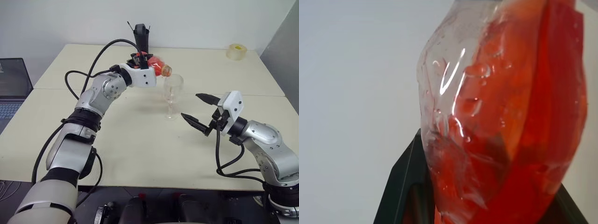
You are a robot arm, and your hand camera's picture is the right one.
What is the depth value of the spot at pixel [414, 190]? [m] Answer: 0.063
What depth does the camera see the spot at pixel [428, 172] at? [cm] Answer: 6.8
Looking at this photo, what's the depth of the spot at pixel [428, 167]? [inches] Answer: 2.7
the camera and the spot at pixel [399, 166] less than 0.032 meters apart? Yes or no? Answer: no
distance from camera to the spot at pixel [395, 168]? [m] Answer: 0.070
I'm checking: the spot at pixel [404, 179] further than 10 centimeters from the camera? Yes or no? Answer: no
